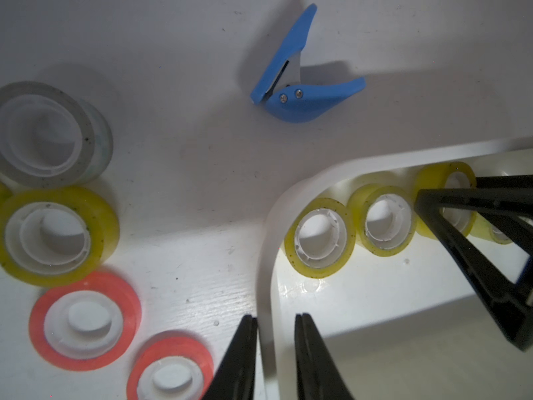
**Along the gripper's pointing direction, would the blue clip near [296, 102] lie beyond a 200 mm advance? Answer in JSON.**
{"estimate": false}

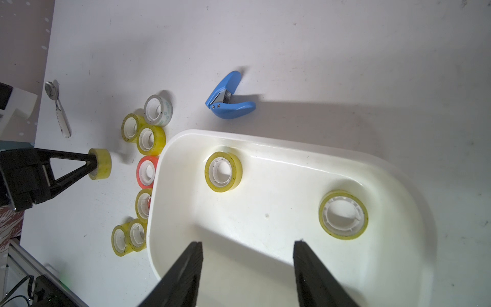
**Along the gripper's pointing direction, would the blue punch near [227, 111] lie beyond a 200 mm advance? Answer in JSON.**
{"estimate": false}

